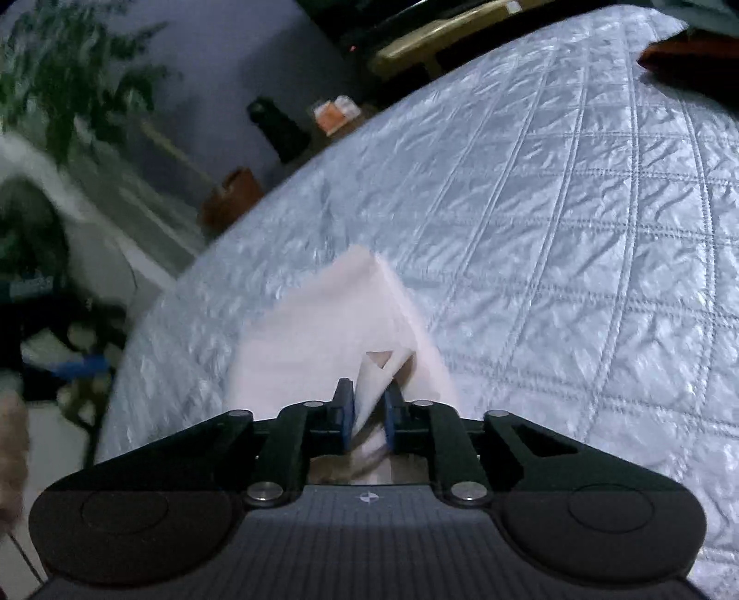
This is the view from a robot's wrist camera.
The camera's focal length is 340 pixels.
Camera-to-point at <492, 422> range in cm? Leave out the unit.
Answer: 8.2
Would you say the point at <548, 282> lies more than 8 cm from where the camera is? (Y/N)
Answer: Y
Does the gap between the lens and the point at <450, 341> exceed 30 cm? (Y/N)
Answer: N
